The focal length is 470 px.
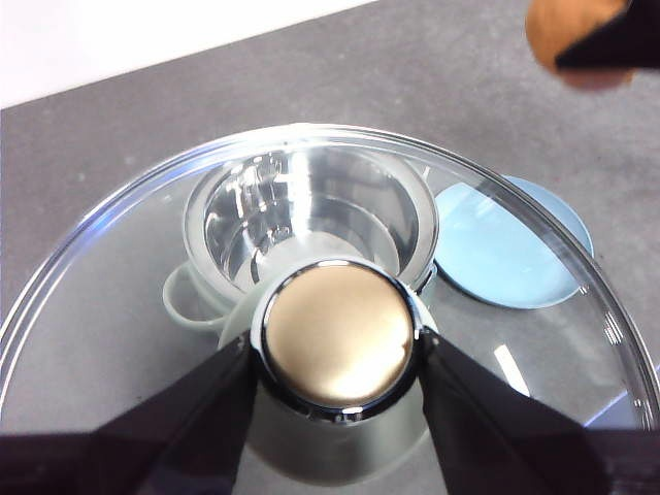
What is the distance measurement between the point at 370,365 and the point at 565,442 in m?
0.050

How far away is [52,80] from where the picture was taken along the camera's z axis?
71.5cm

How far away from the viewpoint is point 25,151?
0.660 m

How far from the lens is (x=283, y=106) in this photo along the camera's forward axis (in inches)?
28.88

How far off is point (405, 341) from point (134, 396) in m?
0.431

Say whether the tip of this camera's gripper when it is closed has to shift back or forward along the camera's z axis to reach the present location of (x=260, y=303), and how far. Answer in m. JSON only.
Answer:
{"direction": "back", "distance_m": 0.019}

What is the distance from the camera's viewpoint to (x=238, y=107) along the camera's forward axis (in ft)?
2.389

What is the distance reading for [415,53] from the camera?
0.835 metres

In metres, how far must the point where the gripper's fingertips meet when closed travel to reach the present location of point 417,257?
0.302

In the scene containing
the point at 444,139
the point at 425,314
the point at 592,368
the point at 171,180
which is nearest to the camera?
the point at 425,314

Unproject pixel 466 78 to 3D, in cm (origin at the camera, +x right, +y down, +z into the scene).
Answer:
(21.8, -28.7, 79.6)

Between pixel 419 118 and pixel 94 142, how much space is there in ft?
1.582

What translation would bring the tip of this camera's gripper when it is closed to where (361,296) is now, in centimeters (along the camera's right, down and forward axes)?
(0.6, -1.5, -1.7)

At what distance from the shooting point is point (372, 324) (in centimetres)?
11.1

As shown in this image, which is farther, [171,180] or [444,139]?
[444,139]

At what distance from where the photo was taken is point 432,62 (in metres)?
0.822

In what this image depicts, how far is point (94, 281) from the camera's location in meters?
0.538

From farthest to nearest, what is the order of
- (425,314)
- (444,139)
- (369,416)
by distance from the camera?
(444,139)
(425,314)
(369,416)

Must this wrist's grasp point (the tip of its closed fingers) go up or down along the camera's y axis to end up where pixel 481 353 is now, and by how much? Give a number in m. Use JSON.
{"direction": "down", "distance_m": 0.086}

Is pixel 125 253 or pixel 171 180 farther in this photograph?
pixel 125 253

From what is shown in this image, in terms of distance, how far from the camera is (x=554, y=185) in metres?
0.659

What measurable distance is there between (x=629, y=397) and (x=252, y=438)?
13.5 cm

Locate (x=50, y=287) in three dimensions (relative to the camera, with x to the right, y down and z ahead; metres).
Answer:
(-0.100, 0.014, 0.164)

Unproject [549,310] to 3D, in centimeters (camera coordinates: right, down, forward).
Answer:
(24.2, 7.2, 53.7)

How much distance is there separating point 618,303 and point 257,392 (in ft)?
0.438

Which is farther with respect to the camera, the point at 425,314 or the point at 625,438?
the point at 425,314

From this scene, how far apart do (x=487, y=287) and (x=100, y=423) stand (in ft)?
1.409
